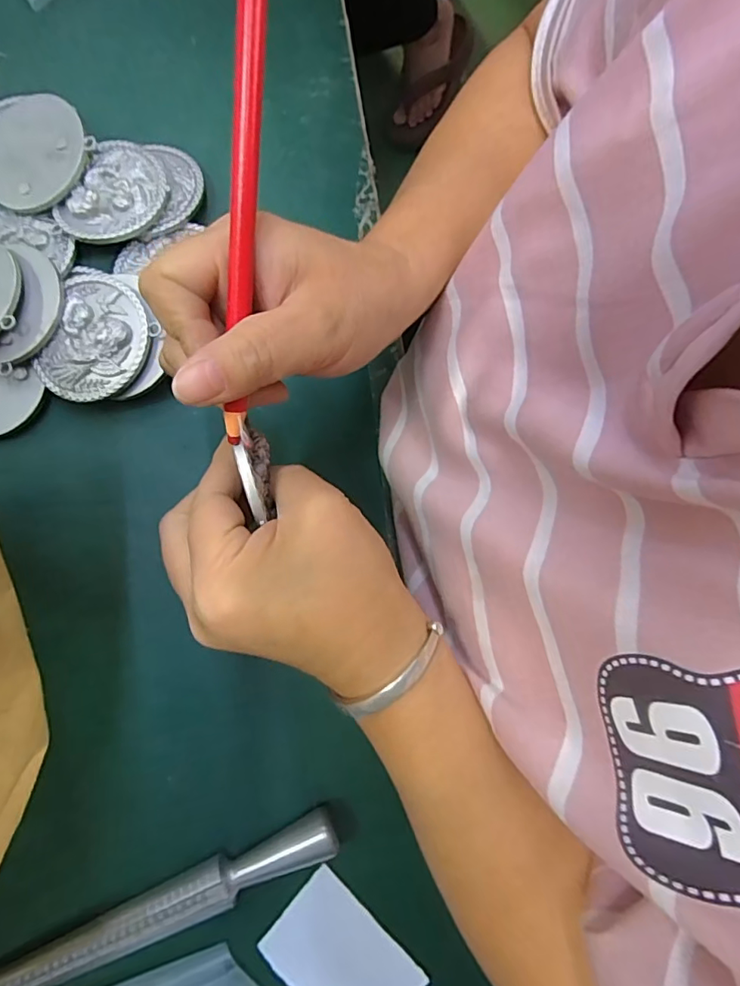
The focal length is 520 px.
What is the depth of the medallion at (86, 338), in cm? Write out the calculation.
Opposite edges: (92, 275), (92, 402)
True span ≈ 7.5 cm
Span in pixels = 402 - 275 = 127 px
Depth = focal length · true span / span in pixels = 520 · 7.5 / 127 = 30.7 cm
